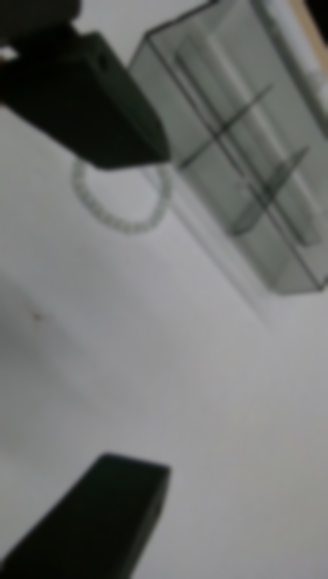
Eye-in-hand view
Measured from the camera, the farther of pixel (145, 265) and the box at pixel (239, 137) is the box at pixel (239, 137).
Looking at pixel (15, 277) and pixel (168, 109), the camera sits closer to pixel (15, 277).
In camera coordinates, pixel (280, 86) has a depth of 23.8 cm.
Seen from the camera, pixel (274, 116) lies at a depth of 25.9 cm.
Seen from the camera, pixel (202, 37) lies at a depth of 22.3 cm.
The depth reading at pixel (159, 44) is 16.7 cm.
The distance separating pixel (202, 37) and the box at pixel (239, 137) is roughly 8.2 cm.
